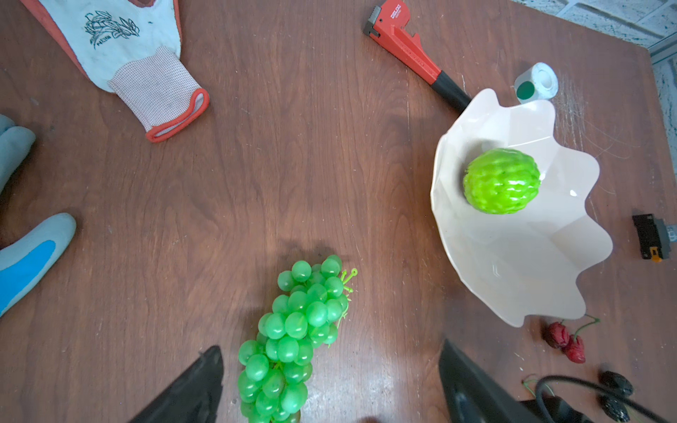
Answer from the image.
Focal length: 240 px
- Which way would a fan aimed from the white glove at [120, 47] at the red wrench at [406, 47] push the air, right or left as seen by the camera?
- Right.
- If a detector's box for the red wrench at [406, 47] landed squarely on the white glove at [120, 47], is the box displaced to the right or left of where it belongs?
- Left.
